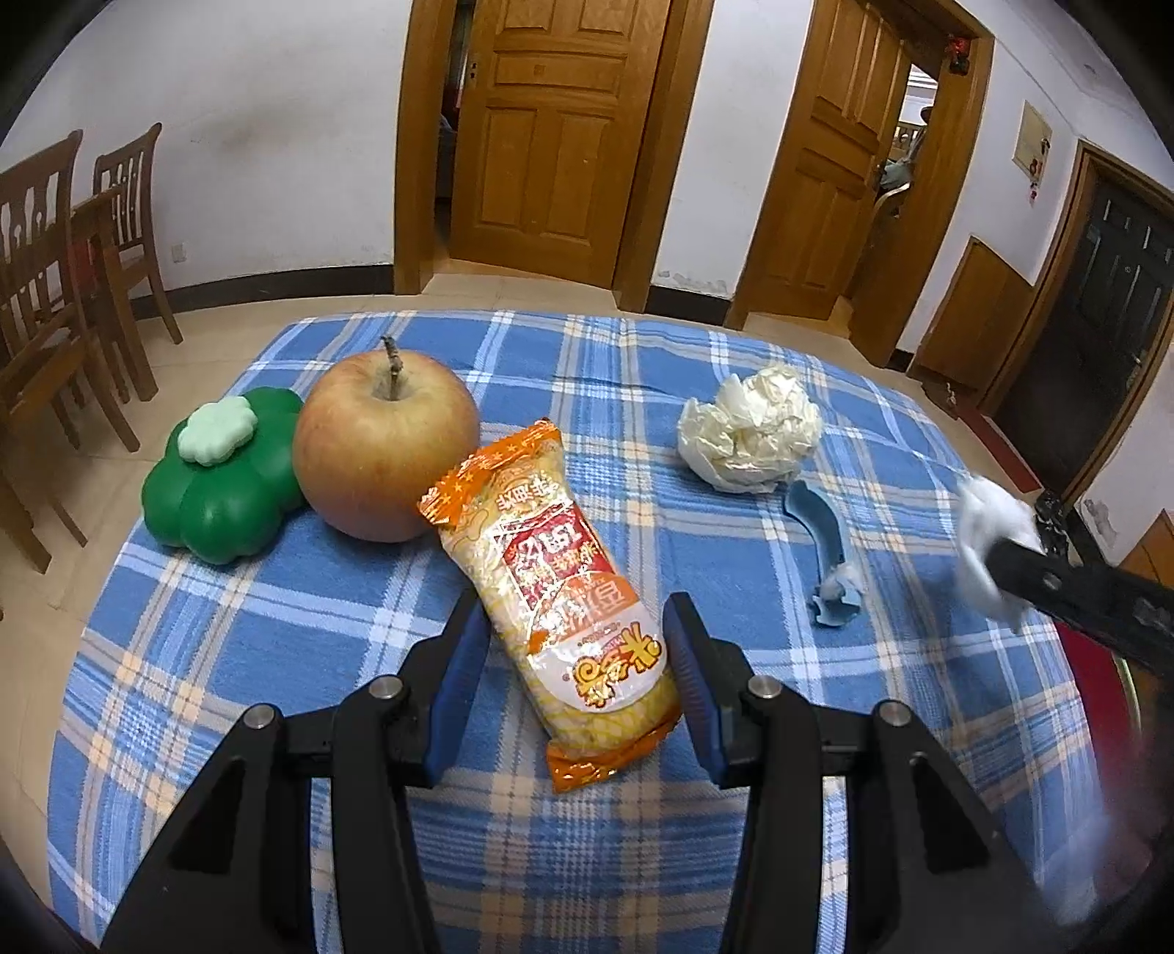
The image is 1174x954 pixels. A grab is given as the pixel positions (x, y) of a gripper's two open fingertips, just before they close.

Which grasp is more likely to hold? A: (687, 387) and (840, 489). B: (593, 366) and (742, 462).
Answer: A

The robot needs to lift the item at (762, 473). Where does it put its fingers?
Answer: [[711, 392], [834, 490]]

